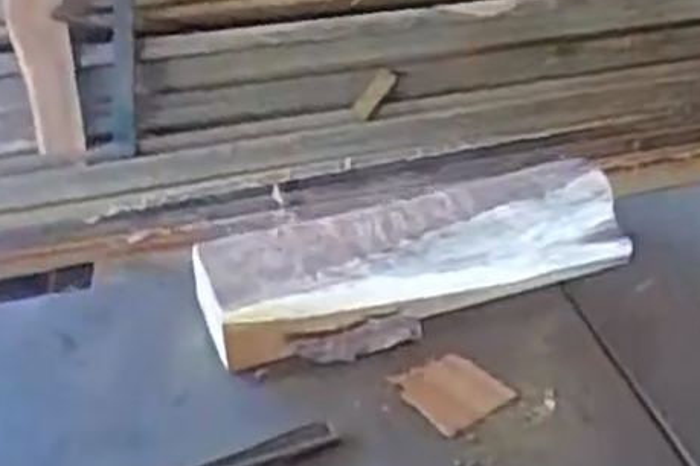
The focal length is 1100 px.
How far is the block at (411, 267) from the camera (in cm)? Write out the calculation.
Edges: (202, 316), (617, 220)
Real size ≈ 24.5 cm
Apparent size = √((617 − 202)² + (316 − 220)²) = 426 px
Distance = focal length × real size / apparent size = 1100 × 24.5 / 426 = 63.3 cm
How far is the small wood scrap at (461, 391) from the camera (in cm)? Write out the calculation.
Edges: (391, 380), (515, 397)
Real size ≈ 6.5 cm
Apparent size = √((515 − 391)² + (397 − 380)²) = 125 px
Distance = focal length × real size / apparent size = 1100 × 6.5 / 125 = 57.2 cm
